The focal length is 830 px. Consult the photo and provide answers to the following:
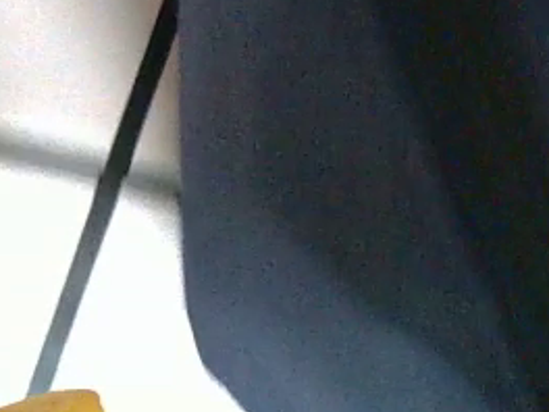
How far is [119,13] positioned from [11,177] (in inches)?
1.19

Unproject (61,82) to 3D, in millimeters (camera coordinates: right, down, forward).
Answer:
(-32, -19, 130)

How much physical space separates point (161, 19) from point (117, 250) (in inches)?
1.55

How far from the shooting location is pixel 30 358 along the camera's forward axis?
0.144 m

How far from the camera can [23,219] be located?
0.443 feet

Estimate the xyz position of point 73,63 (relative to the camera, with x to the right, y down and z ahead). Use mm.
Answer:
(-31, -22, 129)

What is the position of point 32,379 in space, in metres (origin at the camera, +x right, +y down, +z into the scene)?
(-0.040, 0.028, 0.145)

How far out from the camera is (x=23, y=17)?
0.408 ft

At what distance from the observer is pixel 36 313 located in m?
0.141

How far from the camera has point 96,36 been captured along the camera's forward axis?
12.9 cm

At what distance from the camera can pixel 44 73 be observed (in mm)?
128

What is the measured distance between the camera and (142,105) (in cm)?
13.6

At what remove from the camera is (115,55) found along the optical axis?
0.431ft

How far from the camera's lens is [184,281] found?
5.76 inches
